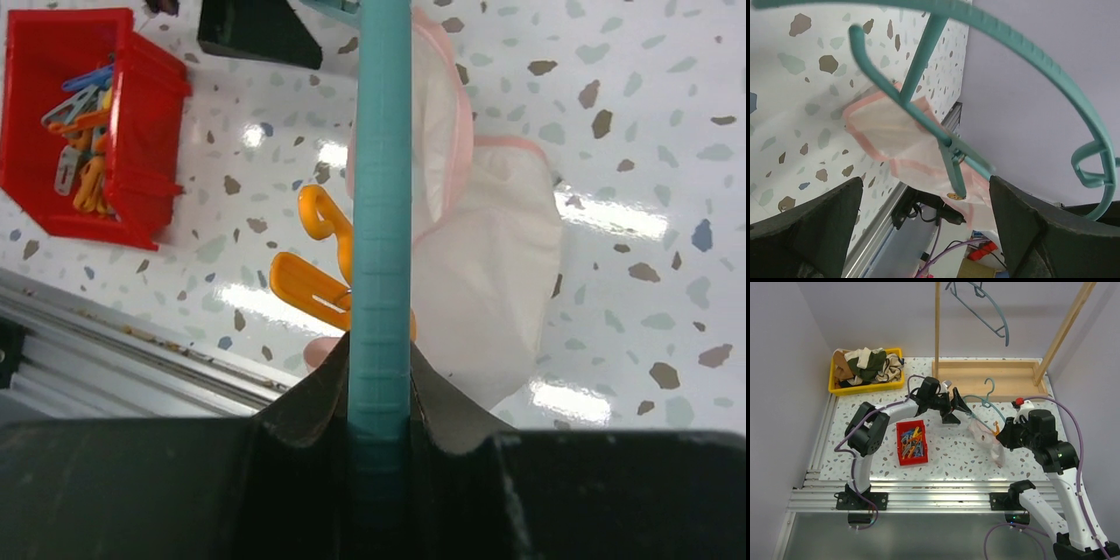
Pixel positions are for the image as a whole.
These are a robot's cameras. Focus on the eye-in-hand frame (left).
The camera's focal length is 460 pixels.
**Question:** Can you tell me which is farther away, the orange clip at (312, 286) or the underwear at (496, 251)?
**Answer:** the underwear

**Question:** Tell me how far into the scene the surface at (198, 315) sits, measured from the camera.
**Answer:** 0.418 metres

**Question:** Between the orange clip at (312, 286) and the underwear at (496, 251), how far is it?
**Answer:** 0.219 metres

